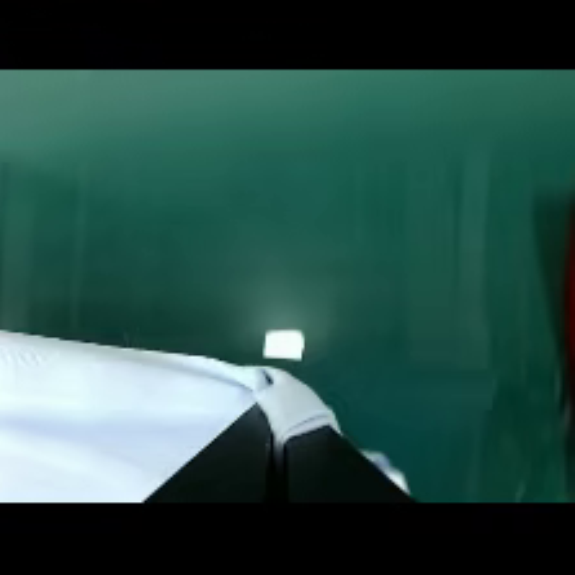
For this image, determine the depth of the point at x=261, y=467.
Approx. 117 millimeters.
Please report the distance between the lens and the point at x=359, y=473.
Approx. 114 millimeters.
What depth does the camera see the point at x=302, y=470 at?
Approx. 116 millimeters.
distance from camera to the point at x=215, y=462?
Approx. 117 millimeters.
